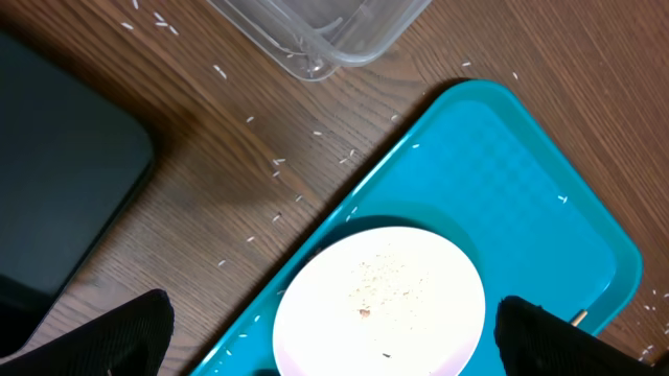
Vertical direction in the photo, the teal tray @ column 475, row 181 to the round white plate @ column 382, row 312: down.
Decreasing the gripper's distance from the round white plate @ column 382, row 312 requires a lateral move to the right.
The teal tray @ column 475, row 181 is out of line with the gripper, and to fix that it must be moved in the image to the left.
